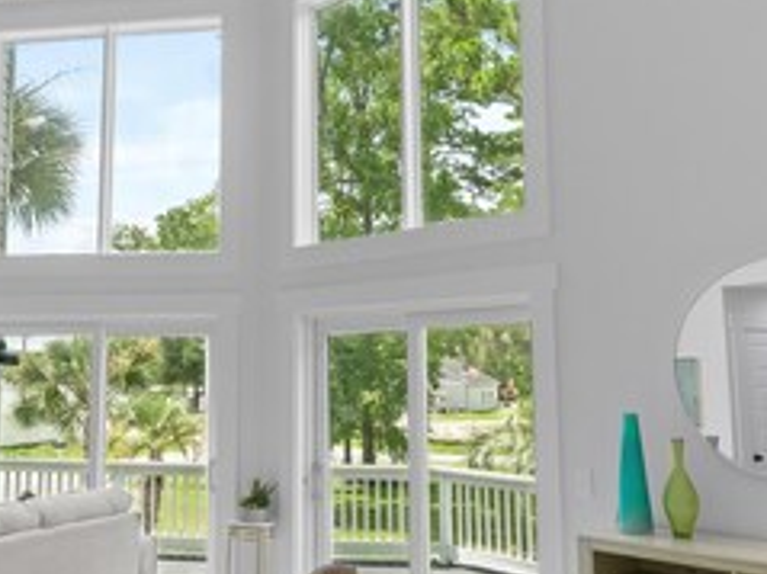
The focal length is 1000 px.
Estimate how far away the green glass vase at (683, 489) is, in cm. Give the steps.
Opposite edges: (681, 437), (681, 540)
True span ~ 40.0 cm
Span in the image = 540 - 437 = 103 px
Distance = focal length * true span / span in the image = 1000 * 40.0 / 103 = 388.3 cm
